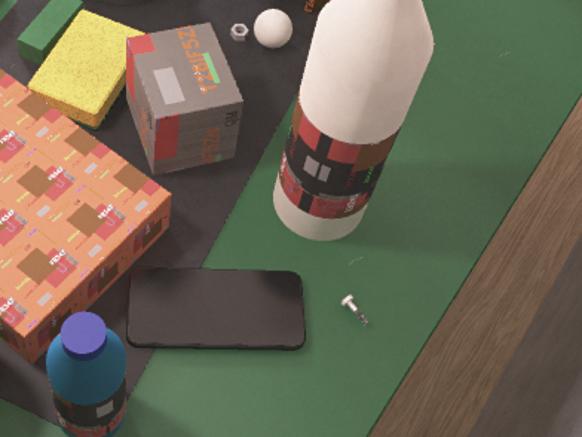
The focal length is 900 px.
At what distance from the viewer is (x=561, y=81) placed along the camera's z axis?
98.9cm

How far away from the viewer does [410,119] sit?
0.93m

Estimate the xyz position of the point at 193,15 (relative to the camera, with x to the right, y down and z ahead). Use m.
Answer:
(-0.104, -0.217, 0.954)

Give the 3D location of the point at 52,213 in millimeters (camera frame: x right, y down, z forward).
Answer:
(-199, -4, 740)

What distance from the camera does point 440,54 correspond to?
98.2 cm

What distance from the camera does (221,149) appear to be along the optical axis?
846mm

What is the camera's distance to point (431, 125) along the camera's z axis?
92.9cm

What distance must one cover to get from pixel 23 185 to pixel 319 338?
28.7cm

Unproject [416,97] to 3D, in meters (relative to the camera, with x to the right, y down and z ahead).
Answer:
(0.131, -0.127, 0.946)

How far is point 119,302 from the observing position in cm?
77.2

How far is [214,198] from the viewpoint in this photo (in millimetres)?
841

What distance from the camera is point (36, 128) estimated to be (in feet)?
2.56

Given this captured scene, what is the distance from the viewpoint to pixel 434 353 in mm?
1669
